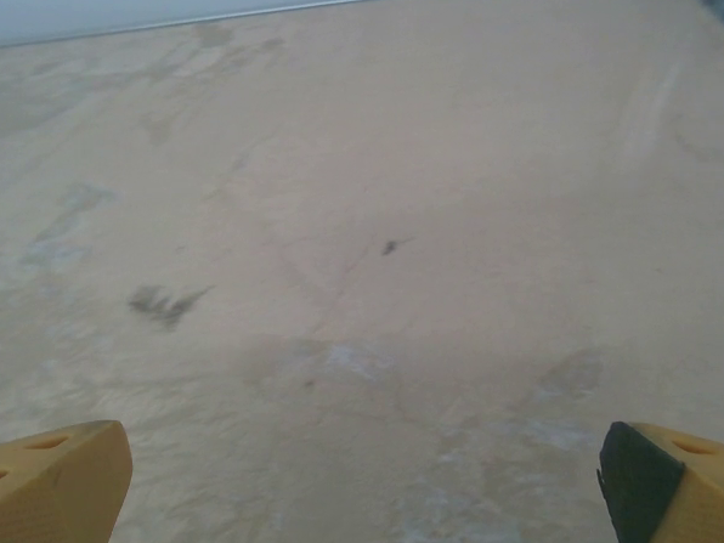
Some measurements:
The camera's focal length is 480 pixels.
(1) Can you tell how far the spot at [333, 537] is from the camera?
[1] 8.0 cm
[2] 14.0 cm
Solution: 2
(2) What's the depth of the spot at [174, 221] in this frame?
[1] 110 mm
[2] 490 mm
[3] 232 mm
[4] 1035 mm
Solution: 3
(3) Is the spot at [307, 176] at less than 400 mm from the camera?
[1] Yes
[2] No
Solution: 1
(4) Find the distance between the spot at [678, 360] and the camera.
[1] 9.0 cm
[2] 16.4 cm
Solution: 2
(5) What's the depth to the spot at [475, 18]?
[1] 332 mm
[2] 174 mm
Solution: 1
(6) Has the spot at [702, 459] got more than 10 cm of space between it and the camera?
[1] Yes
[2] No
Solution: 2
